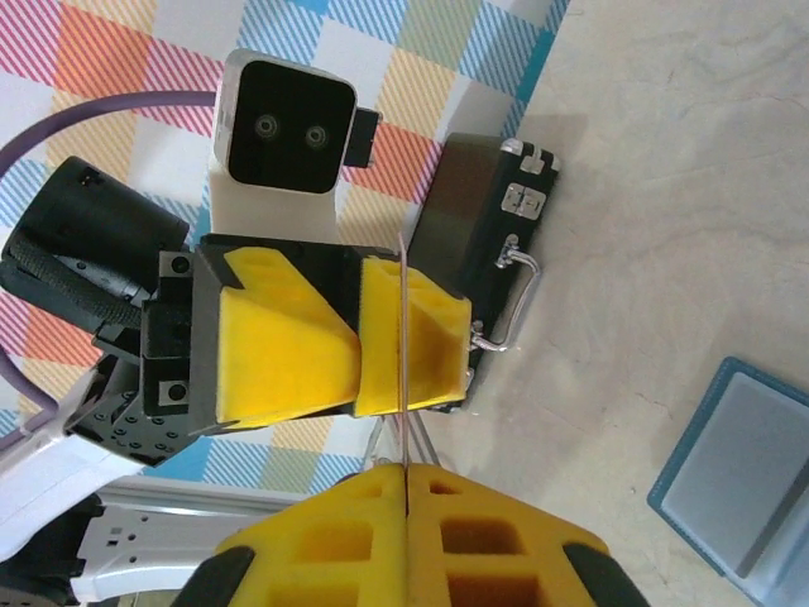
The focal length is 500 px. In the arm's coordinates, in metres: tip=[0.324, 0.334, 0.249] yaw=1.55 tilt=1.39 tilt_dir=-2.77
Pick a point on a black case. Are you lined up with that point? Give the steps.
Black case: pixel (487, 234)
Spot straight below the gripper: right of the picture
Error right in the picture ≈ -0.181 m
Error up in the picture ≈ 0.331 m
Picture right, in the arm's axes = (cos(yaw), sin(yaw)) = (cos(1.55), sin(1.55)) = (0.021, 1.000)
Picture up, in the arm's axes = (-sin(yaw), cos(yaw)) = (-1.000, 0.021)
Move = error right × picture right + error up × picture up = -0.181 × (0.021, 1.000) + 0.331 × (-1.000, 0.021) = (-0.335, -0.174) m
Target = tip + move = (0.324, 0.334) + (-0.335, -0.174) = (-0.011, 0.160) m
Length of the move = √((-0.335)² + (-0.174)²) = 0.377 m
Lined up (within 0.02 m)? 0.377 ≥ 0.02, so no
